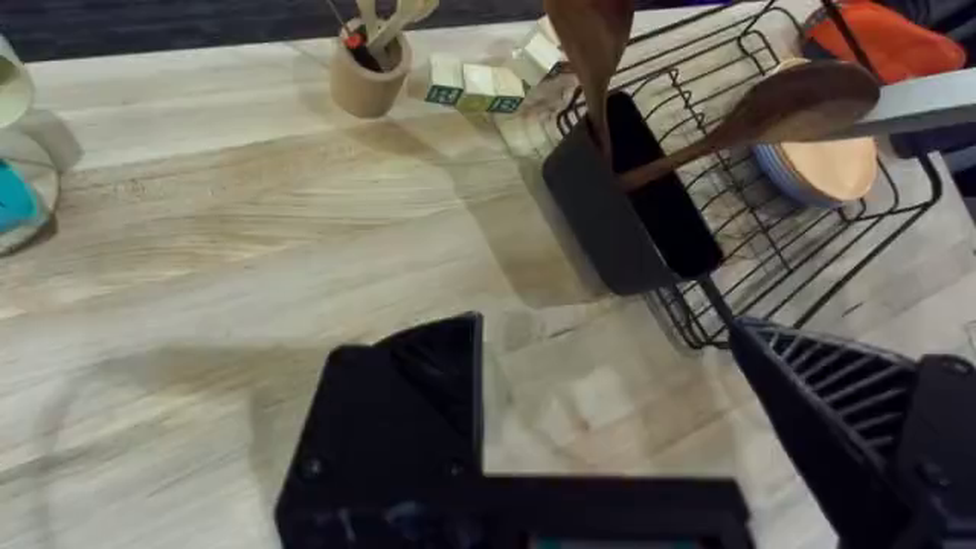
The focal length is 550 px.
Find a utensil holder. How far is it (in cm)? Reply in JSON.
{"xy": [368, 89], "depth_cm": 45.0}
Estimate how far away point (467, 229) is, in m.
0.50
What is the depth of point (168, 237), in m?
0.41
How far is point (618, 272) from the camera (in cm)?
47.6
